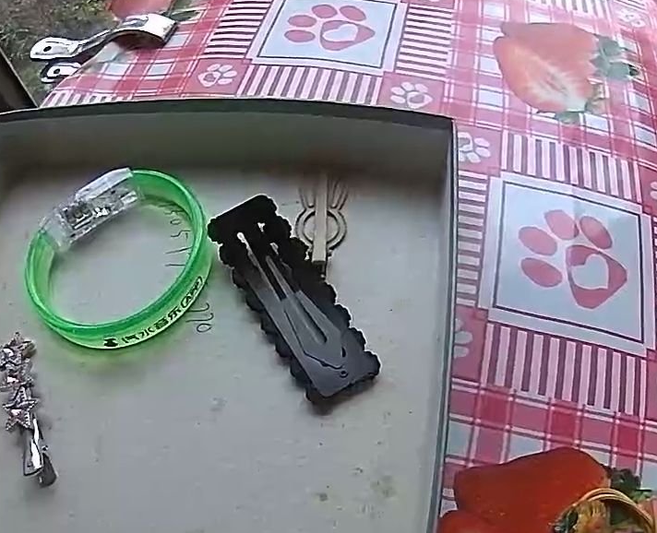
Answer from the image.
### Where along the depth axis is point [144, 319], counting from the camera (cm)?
around 19.4 cm

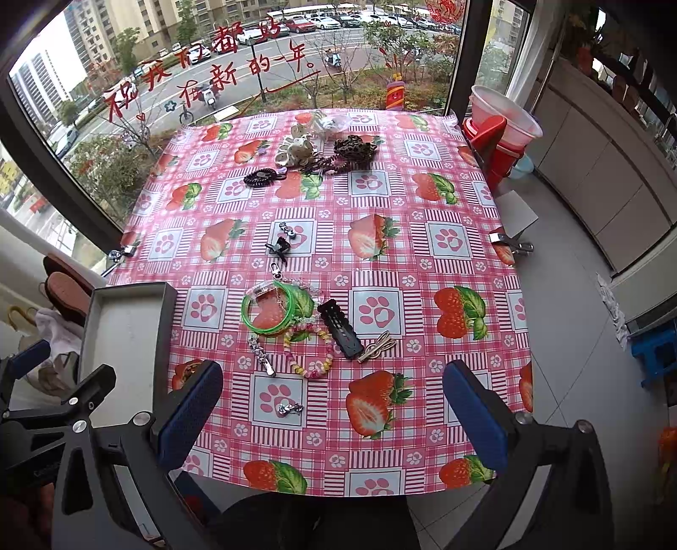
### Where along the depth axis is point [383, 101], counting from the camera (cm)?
around 90.6 cm

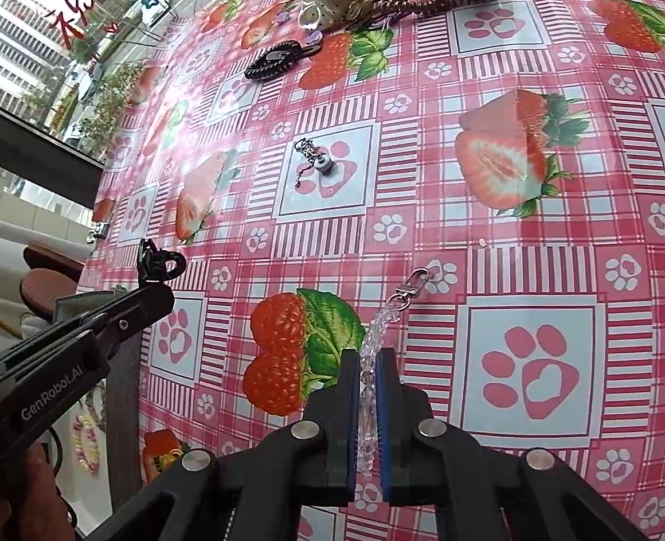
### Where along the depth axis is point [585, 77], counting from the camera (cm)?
around 15.7 cm

